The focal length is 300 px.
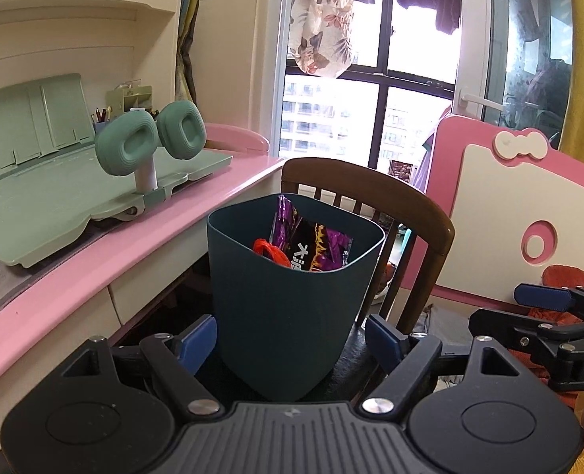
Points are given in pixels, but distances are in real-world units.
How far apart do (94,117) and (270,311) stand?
742 mm

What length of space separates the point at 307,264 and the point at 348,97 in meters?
2.15

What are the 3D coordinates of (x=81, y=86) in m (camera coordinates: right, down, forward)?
(-0.579, -0.422, 0.587)

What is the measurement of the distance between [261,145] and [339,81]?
5.967 feet

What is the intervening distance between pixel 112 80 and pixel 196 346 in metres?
0.94

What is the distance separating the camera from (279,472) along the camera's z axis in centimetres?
4.0

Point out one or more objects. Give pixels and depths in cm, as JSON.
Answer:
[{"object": "bin", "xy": [294, 301], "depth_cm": 33.6}]

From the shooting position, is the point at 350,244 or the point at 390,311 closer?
the point at 350,244

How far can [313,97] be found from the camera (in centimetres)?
233.9

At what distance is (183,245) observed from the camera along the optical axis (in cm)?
43.0

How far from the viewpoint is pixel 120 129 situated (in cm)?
27.6

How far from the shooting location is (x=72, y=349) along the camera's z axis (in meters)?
0.25

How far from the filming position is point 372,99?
2.18 m

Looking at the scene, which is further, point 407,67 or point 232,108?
point 407,67

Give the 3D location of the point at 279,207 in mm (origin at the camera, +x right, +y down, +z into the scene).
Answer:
(-19, -46, 454)

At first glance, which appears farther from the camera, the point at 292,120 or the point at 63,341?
the point at 292,120

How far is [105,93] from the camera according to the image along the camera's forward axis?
2.251 ft

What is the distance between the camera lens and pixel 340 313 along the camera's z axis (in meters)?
0.40
